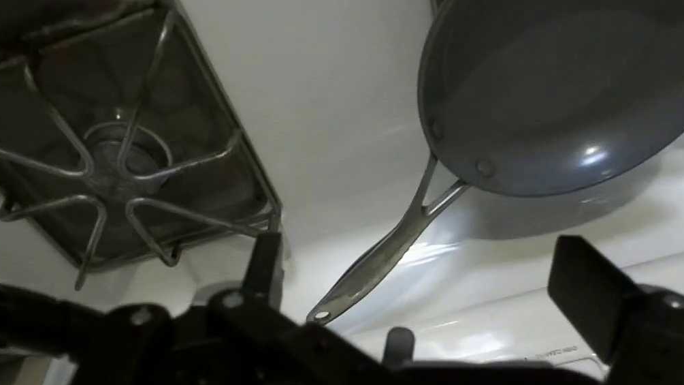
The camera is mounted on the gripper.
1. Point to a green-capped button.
green-capped button not found
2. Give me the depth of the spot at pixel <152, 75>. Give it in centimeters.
37.3 centimetres
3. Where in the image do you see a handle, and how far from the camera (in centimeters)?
<376, 263>, 41.8 centimetres
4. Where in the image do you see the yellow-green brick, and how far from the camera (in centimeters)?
not in this picture
